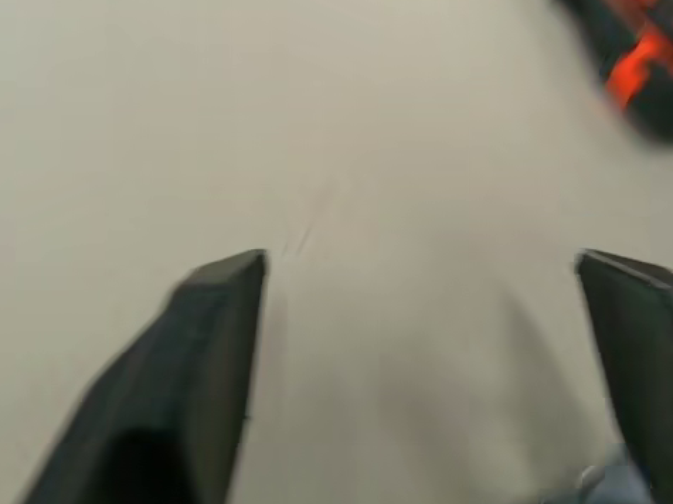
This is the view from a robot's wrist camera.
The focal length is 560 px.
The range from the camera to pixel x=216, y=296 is 7.7 cm.
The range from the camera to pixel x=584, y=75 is 17.9 cm.
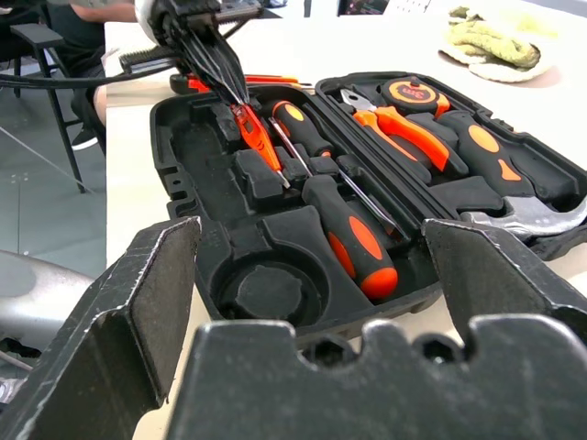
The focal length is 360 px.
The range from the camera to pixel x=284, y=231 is 20.7 cm.
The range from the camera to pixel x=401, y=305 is 17.5 cm.
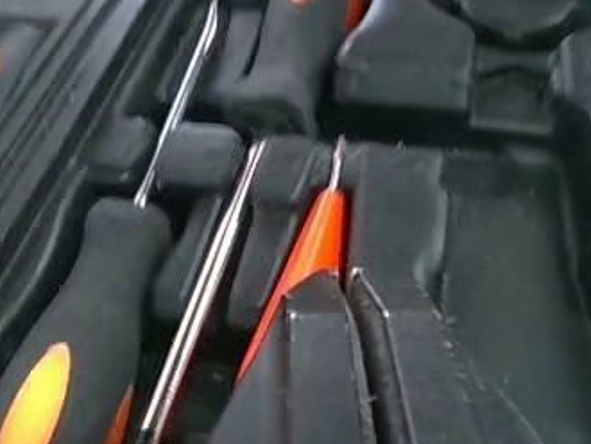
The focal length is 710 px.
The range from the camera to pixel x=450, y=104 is 18.0 cm.
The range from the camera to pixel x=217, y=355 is 13.9 cm.
